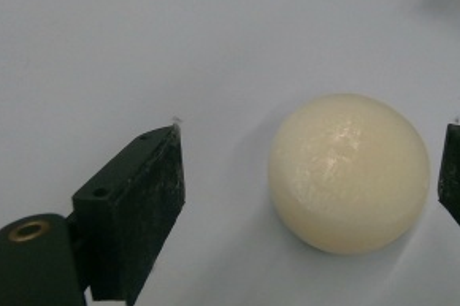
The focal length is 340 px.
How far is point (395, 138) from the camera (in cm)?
13.6
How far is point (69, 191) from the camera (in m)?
0.161
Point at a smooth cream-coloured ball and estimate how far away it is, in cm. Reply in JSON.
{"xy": [349, 167], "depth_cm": 12.9}
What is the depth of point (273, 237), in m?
0.150
